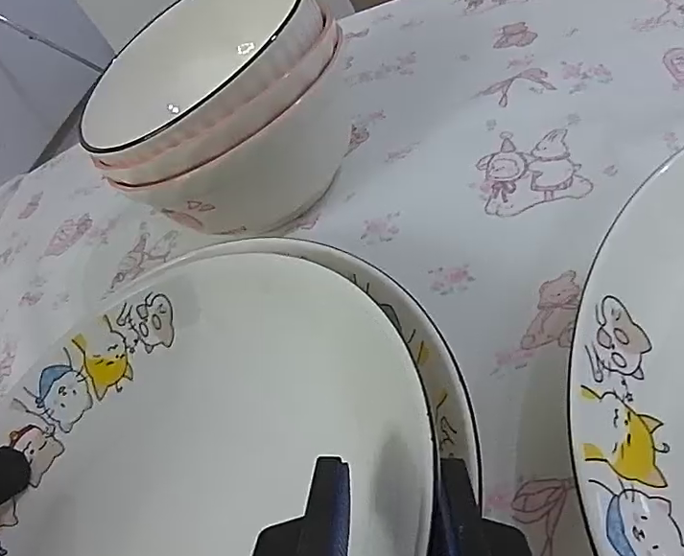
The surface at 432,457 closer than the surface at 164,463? yes
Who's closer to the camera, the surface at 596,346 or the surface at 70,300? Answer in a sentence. It's the surface at 596,346.
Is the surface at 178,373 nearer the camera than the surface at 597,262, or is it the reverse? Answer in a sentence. The surface at 597,262 is closer to the camera.
